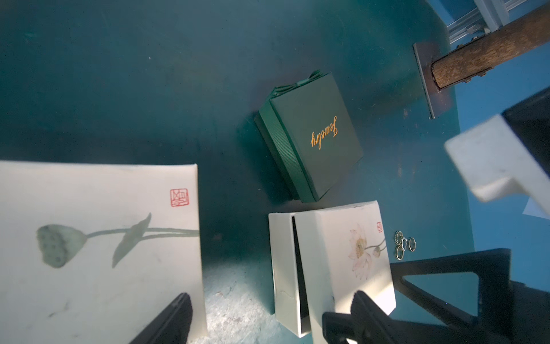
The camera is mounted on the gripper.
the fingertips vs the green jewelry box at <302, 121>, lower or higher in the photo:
lower
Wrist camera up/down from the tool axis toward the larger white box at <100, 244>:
up
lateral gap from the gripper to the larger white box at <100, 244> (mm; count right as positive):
-74
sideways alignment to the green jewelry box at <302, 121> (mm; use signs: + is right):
24
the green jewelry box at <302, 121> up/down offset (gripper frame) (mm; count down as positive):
-59
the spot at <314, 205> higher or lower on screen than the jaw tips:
higher
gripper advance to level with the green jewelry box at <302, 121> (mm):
95
